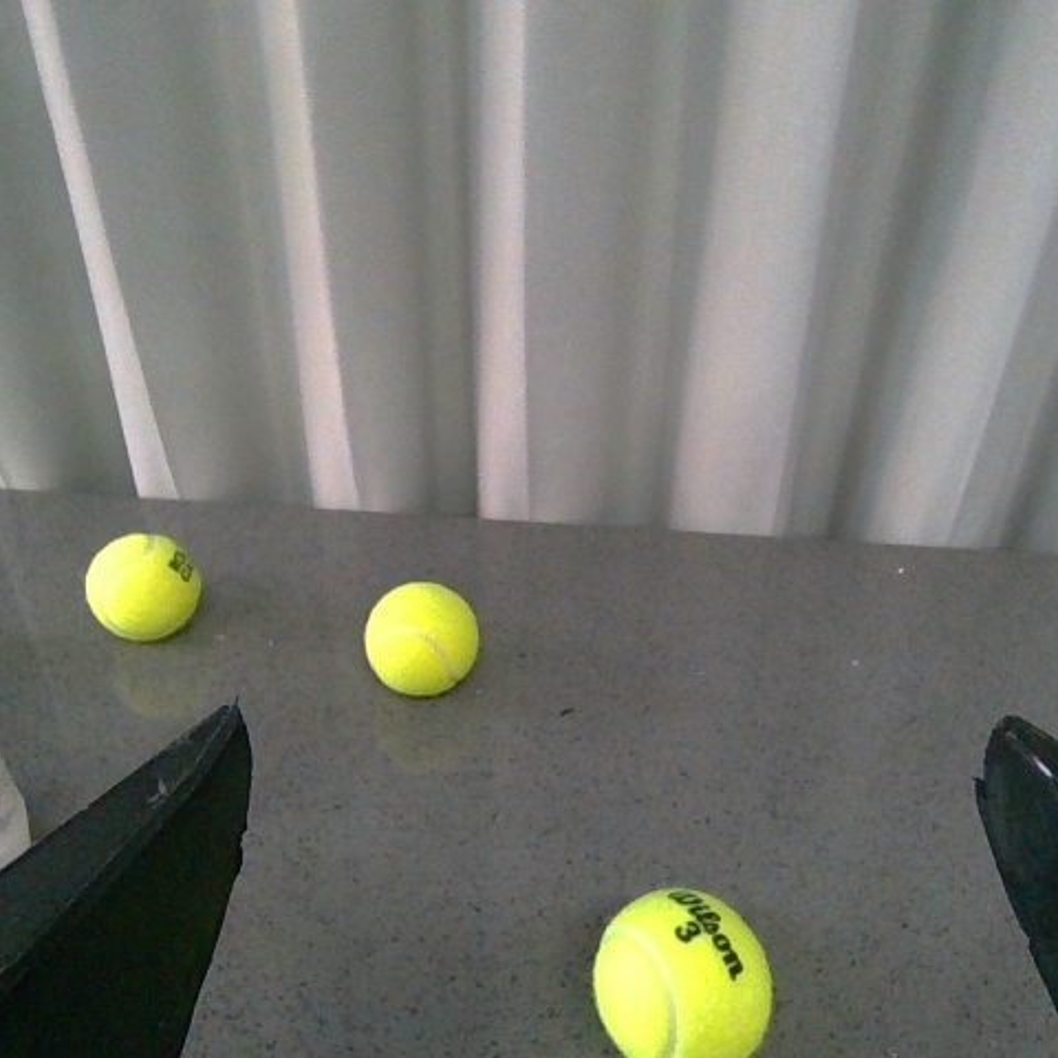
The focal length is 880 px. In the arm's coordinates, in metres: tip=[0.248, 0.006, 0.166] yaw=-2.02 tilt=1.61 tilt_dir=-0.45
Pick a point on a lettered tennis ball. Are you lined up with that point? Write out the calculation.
Lettered tennis ball: at (684, 981)
Going straight down, the gripper lands: below the picture
Gap right in the picture: about 0.042 m
Gap up in the picture: about 0.119 m
Picture right, in the arm's axes = (cos(yaw), sin(yaw)) = (cos(-2.02), sin(-2.02)) = (-0.434, -0.901)
Picture up, in the arm's axes = (-sin(yaw), cos(yaw)) = (0.901, -0.434)
Move = gap right * picture right + gap up * picture up = 0.042 * (-0.434, -0.901) + 0.119 * (0.901, -0.434) = (0.089, -0.089) m
Goal = tip + move = (0.248, 0.006) + (0.089, -0.089) = (0.337, -0.083) m
Length of the move = sqrt(0.089^2 + (-0.089)^2) = 0.126 m
Lined up (within 0.02 m)? 0.126 >= 0.02, so no
